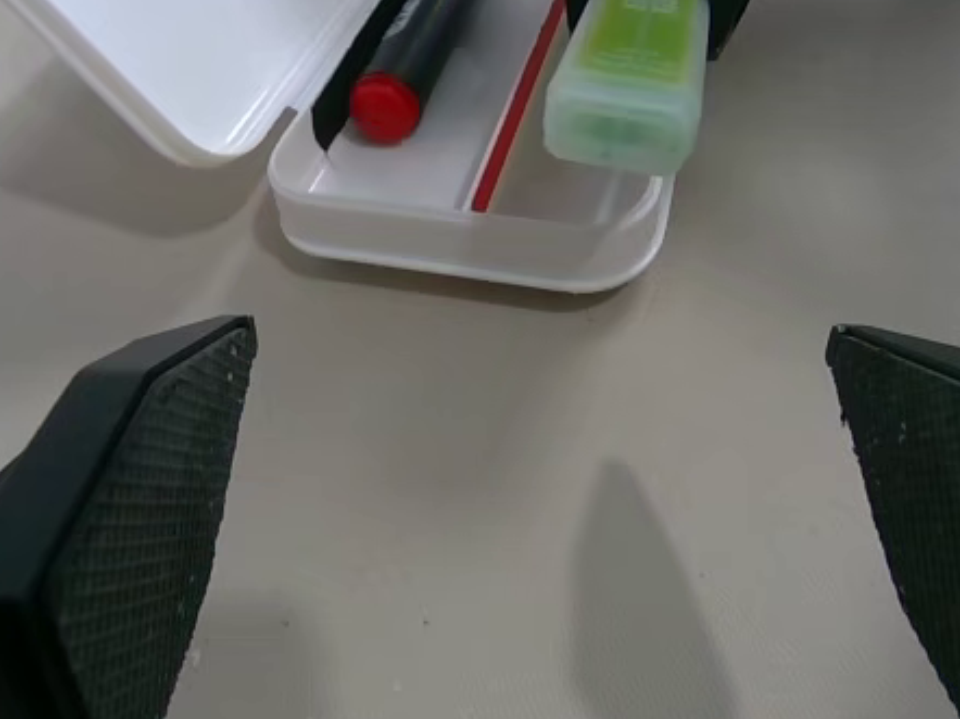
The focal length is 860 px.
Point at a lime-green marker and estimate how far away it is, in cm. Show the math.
Pixel: (630, 74)
Edges: (575, 28), (704, 50)
Span in pixels = √((704 − 575)² + (50 − 28)²) = 131 px
Real span ≈ 2.4 cm
Distance from the camera = focal length × real span / span in pixels = 860 × 2.4 / 131 = 15.8 cm
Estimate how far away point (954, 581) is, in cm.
7.7
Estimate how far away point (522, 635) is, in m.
0.137
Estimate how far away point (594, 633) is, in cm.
13.6
